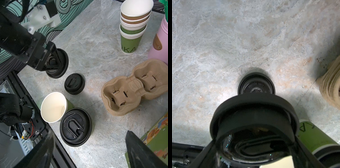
Operator: Say whether the arm needs to shift left or right to align with the black sip lid near (76, 126).
Robot: left
Operator: how much further forward from the fingertips to the black sip lid near (76, 126)
In meters, please. Just the number.
Robot: 0.104
